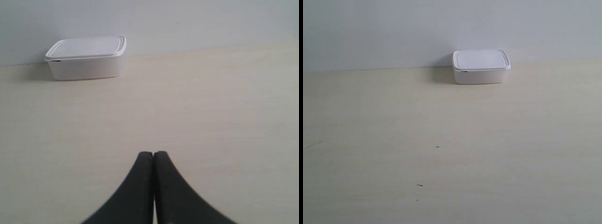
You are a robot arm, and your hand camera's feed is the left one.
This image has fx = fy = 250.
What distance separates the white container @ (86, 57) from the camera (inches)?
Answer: 22.7 inches or so.
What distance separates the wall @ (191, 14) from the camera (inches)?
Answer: 25.1 inches or so.
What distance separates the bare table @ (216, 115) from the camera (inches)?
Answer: 17.7 inches or so.
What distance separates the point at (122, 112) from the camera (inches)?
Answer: 19.0 inches or so.
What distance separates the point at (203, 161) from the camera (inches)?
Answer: 14.4 inches or so.
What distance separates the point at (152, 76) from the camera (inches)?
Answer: 23.3 inches or so.
